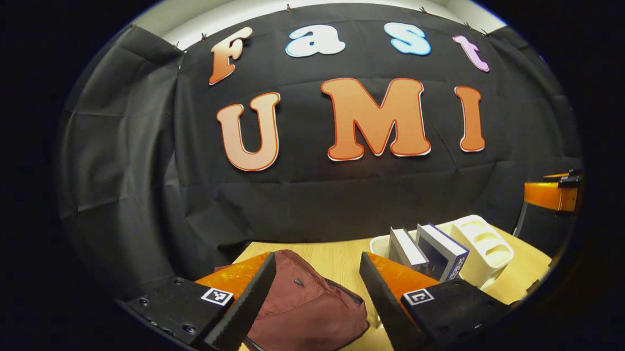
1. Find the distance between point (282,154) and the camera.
about 23.1 inches
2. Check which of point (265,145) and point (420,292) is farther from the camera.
point (265,145)
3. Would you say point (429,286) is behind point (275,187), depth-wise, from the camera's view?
no
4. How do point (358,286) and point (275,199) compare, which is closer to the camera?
point (358,286)
